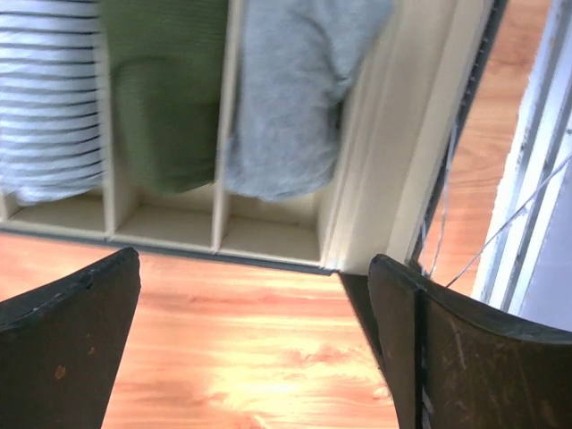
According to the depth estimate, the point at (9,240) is 10.1 inches from the camera.
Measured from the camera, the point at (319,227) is 9.2 inches away.
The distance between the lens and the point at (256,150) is 7.2 inches.
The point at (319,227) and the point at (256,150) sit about 2.8 inches from each other.
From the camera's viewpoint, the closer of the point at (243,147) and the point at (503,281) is the point at (243,147).
